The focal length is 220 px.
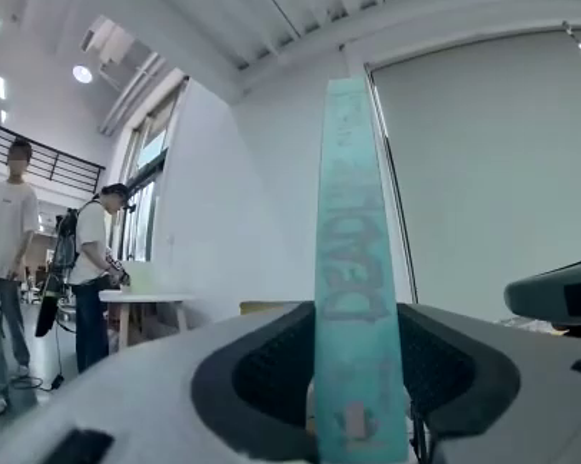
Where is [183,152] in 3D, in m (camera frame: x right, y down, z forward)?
(-1.204, -0.825, 2.267)

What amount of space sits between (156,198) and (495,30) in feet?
14.288

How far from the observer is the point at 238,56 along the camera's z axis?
1.569 metres

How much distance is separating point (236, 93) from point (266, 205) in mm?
1150

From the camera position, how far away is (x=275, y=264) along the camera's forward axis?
131.5 cm

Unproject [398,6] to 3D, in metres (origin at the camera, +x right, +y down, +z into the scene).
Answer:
(0.649, -1.572, 0.878)

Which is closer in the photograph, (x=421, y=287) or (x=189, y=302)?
(x=421, y=287)

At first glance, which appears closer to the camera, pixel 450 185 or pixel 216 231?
pixel 450 185

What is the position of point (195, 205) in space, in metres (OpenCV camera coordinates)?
(-0.851, -0.216, 1.929)

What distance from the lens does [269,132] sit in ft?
4.935

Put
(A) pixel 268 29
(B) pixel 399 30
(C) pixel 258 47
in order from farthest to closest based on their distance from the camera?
(C) pixel 258 47
(A) pixel 268 29
(B) pixel 399 30

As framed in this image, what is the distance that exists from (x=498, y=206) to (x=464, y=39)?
1257mm

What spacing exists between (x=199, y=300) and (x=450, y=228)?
1.810 metres

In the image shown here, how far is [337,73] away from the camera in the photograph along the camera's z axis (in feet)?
4.082

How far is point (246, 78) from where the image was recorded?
1645mm

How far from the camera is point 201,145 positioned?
6.767 feet

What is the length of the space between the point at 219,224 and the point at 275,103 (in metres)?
1.014

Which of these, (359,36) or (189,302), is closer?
(359,36)

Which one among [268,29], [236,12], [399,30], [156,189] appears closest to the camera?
[399,30]

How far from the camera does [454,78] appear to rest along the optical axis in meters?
0.900

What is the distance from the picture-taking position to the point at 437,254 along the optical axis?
95.9 cm

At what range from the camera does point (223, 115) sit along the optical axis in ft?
6.291

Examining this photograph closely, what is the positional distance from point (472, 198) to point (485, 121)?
19.68 inches
